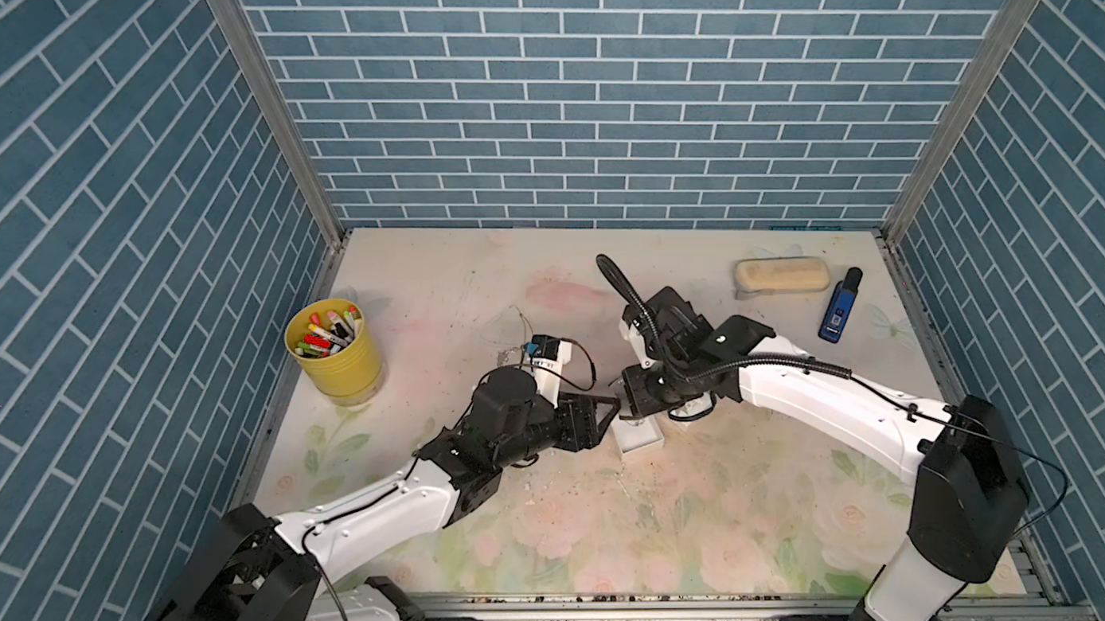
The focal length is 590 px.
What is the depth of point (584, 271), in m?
1.171
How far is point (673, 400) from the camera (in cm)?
74.0
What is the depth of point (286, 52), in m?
0.960
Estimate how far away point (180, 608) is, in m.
0.428
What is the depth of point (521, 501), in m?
0.878
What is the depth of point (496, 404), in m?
0.629
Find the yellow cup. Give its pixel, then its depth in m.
(352, 375), 0.904 m
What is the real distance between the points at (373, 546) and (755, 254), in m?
0.919
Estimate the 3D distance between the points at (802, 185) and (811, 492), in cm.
60.5
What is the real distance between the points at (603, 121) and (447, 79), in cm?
28.2
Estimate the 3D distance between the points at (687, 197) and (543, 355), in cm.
59.6
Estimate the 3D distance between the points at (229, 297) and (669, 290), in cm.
69.5
